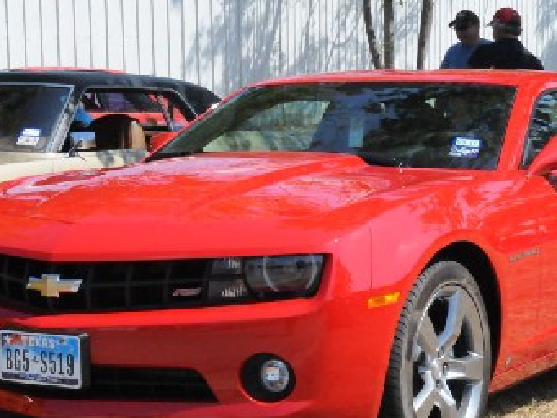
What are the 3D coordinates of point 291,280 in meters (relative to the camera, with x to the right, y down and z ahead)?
(0.04, 0.21, 4.00)

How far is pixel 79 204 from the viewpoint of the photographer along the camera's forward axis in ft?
14.7

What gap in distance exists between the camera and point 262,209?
425 cm

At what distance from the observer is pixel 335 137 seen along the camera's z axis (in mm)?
5326

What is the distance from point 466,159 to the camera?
5041 mm

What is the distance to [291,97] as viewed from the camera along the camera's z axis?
574 centimetres

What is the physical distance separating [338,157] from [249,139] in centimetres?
60

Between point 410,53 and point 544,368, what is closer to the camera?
point 544,368

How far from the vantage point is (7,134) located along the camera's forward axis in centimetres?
743

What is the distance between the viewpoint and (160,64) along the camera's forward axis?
65.3ft

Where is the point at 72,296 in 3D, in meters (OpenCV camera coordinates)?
(-0.64, 0.27, 4.17)

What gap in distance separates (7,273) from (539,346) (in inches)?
78.9

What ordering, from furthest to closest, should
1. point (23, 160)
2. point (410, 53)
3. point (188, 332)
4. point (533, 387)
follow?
point (410, 53)
point (23, 160)
point (533, 387)
point (188, 332)

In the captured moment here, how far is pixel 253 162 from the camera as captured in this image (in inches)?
200

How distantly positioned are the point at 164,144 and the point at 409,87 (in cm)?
110

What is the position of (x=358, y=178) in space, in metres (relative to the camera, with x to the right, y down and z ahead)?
(0.28, -0.11, 4.70)

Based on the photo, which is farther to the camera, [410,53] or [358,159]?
[410,53]

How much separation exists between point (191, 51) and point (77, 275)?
16327mm

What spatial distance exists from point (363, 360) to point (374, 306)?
0.55ft

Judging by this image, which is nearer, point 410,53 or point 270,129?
point 270,129

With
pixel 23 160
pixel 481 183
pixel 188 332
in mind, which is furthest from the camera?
pixel 23 160

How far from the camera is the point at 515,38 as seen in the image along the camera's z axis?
9.40 meters

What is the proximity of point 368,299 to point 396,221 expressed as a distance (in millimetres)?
322
